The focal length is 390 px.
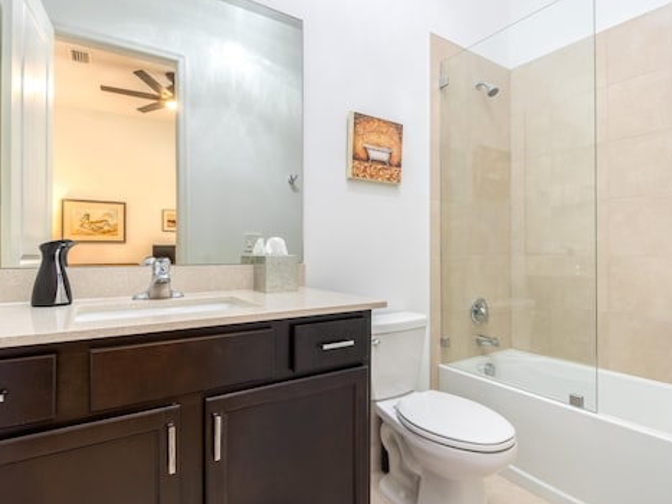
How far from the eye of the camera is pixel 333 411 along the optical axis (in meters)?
1.16

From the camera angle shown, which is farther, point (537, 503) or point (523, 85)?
point (523, 85)

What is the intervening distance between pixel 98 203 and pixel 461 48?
6.67ft

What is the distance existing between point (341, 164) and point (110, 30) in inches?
38.0

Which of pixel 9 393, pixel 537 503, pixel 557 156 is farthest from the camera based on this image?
pixel 557 156

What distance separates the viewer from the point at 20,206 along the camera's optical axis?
1222 mm

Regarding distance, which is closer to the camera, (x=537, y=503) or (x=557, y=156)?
(x=537, y=503)

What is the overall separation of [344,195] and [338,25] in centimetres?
78

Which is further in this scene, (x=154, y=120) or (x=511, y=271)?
(x=511, y=271)

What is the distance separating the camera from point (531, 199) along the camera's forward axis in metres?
2.15

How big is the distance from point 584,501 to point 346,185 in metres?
1.64

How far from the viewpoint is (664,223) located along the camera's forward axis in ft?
5.76

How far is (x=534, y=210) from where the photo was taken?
83.9 inches

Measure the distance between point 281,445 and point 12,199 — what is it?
41.7 inches

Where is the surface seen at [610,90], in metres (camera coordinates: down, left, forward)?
(-0.85, -1.45, 1.95)

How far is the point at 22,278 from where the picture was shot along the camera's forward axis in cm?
121

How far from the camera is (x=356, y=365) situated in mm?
1205

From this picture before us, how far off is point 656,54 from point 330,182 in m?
1.69

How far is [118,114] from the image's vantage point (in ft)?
4.31

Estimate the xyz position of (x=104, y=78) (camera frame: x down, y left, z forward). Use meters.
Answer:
(-0.57, 0.76, 1.32)

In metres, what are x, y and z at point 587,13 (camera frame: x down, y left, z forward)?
(-1.12, -1.19, 1.76)

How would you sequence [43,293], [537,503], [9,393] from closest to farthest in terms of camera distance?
[9,393]
[43,293]
[537,503]

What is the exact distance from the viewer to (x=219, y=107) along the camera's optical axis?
1.52 m
